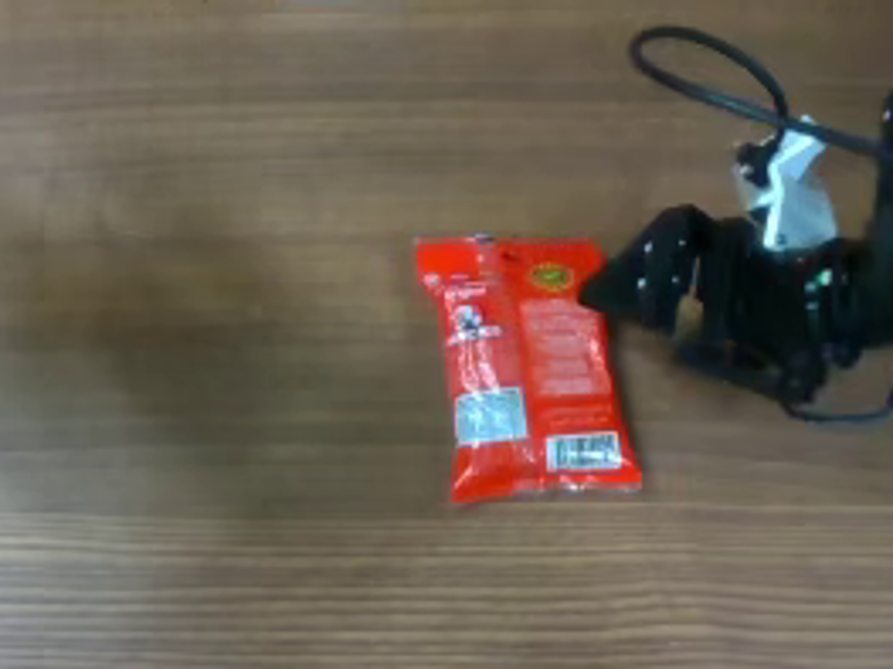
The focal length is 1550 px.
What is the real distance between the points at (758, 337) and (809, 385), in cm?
6.0
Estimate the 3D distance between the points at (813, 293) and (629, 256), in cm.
10.2
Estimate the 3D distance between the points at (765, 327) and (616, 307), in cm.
8.0
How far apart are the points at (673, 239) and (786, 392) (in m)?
0.124
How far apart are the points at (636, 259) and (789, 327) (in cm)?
9.1
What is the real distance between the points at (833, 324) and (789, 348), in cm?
3.4
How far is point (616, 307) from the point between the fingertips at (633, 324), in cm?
6.7
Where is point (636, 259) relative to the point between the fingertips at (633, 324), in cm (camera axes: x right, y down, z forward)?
-1.3, -3.2, -6.1
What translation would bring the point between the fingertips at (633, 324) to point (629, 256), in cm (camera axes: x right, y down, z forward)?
-1.6, -3.4, -6.0
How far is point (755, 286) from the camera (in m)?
0.824
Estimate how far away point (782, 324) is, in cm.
81.4
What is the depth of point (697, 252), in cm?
82.6
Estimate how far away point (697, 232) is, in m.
0.827
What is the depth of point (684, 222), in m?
0.819
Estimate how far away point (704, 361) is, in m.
0.928
